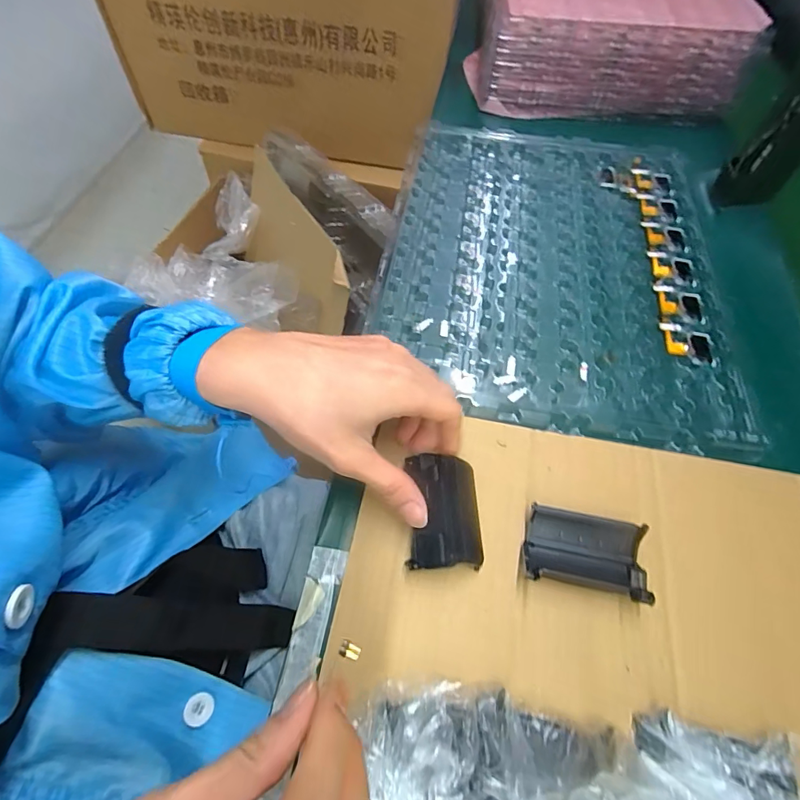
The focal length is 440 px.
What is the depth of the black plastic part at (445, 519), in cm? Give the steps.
Edges: (442, 454), (445, 568)
Physical size ≈ 7.1 cm
Size in the image = √((445 - 442)² + (568 - 454)²) = 114 px
Distance from the camera = focal length × physical size / size in the image = 440 × 7.1 / 114 = 27.4 cm
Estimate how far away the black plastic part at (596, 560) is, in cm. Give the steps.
Edges: (521, 548), (646, 573)
Physical size ≈ 7.9 cm
Size in the image = √((646 - 521)² + (573 - 548)²) = 127 px
Distance from the camera = focal length × physical size / size in the image = 440 × 7.9 / 127 = 27.4 cm
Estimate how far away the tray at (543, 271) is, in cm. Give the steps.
Edges: (365, 322), (726, 324)
Physical size ≈ 33.8 cm
Size in the image = √((726 - 365)² + (324 - 322)²) = 361 px
Distance from the camera = focal length × physical size / size in the image = 440 × 33.8 / 361 = 41.2 cm
